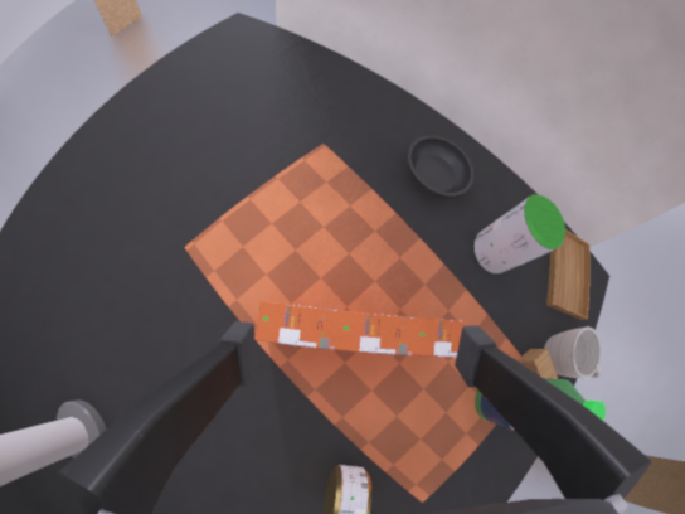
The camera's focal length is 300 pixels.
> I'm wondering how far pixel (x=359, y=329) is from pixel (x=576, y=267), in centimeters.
42 centimetres.
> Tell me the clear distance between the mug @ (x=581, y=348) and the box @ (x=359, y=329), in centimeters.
19 centimetres.
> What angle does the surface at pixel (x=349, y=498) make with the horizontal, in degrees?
35°.
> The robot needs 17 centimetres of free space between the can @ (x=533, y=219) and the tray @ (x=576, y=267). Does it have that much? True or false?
False.
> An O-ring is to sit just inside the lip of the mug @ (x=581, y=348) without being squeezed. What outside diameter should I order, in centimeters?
6 centimetres.
